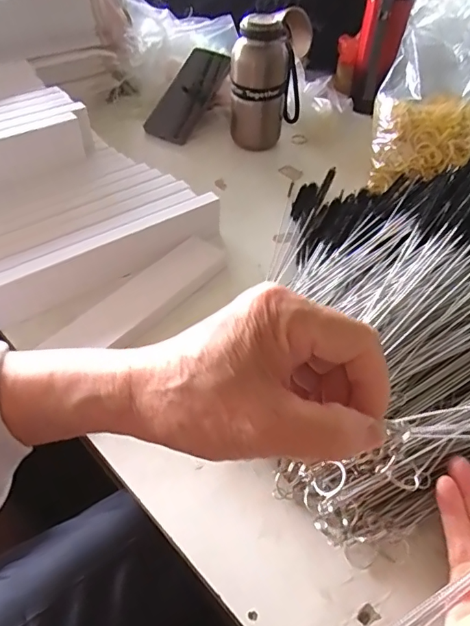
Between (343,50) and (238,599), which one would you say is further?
(343,50)

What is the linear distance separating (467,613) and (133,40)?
843 mm

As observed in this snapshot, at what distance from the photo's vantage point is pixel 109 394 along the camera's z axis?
21.6 centimetres

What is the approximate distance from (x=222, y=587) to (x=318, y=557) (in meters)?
0.070

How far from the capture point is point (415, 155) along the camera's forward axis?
0.591m

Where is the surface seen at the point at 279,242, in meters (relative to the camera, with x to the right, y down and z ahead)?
(0.052, -0.083, 0.559)

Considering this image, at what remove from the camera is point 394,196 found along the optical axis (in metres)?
0.509

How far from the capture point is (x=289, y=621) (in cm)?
31.0

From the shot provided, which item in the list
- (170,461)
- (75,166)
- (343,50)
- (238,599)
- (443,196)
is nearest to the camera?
(238,599)

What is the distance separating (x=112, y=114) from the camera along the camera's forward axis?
0.779 m

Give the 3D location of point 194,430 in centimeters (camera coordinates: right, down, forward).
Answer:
(-1.7, 5.0, 20.3)

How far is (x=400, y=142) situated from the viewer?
60.3 cm

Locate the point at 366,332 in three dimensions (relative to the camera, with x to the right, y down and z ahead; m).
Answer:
(0.058, 0.009, 0.210)

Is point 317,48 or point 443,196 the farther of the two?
point 317,48

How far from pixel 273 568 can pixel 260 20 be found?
1.895 feet

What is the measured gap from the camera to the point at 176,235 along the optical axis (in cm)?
52.2

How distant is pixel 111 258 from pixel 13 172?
0.175m

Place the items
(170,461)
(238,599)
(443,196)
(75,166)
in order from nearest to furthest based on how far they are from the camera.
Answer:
(238,599) < (170,461) < (443,196) < (75,166)

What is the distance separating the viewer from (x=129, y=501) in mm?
527

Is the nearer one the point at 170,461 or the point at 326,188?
the point at 170,461

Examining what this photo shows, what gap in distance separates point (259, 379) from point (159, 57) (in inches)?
28.47

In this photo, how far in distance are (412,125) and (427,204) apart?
0.200 meters

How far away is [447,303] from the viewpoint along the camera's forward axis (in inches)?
14.82
